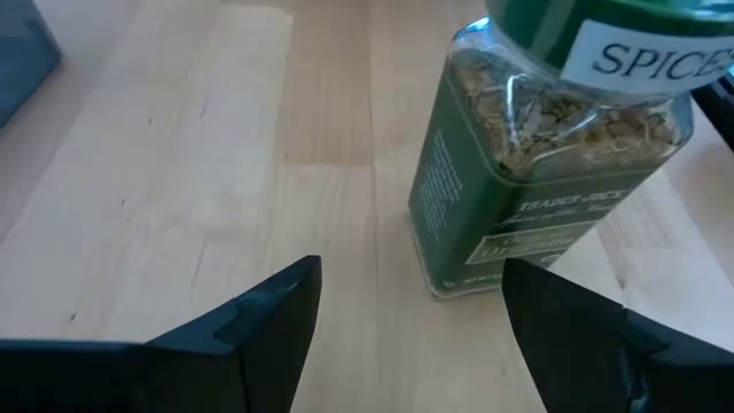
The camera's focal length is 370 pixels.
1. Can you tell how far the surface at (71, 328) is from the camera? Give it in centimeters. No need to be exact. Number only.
12
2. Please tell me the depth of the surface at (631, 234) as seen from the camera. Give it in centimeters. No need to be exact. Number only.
16
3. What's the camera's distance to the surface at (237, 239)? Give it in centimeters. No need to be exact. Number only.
14
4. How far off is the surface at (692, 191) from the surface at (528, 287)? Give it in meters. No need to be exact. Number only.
0.15
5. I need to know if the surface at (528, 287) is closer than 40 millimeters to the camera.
Nope.
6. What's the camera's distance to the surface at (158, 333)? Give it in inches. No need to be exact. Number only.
5
